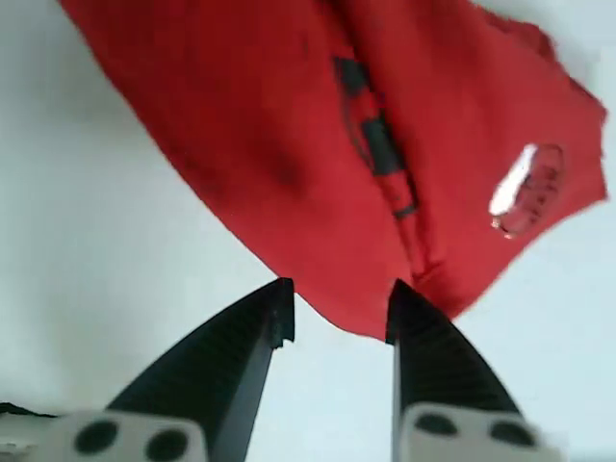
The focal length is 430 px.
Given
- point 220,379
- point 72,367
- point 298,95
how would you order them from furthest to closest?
point 72,367 > point 298,95 > point 220,379

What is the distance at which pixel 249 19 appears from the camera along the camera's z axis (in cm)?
14.8

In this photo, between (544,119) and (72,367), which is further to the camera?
(72,367)

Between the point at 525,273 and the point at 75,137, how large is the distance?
19.6cm

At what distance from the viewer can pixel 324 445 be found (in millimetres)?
248

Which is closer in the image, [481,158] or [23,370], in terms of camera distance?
[481,158]

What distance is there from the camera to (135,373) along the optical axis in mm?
229

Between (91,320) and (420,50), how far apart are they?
0.191m

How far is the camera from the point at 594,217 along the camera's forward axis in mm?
180

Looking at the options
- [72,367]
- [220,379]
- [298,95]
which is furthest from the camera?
[72,367]

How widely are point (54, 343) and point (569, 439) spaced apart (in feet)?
0.917

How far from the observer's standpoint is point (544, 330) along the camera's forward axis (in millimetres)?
207

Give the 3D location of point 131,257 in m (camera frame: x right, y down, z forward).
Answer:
(-0.083, 0.012, 0.196)

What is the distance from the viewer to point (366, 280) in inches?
7.58

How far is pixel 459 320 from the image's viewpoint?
0.205m

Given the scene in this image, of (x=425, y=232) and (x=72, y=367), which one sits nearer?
(x=425, y=232)

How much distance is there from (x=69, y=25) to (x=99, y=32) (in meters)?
0.011

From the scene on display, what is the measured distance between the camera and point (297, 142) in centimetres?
16.5

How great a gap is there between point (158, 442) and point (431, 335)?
6.4cm

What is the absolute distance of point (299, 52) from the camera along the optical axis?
0.152 meters

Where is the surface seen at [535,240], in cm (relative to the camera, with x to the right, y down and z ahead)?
(9.3, 0.4, 18.5)

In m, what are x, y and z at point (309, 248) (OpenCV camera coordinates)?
(-0.003, 0.007, 0.186)

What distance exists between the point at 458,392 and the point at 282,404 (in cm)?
16.9
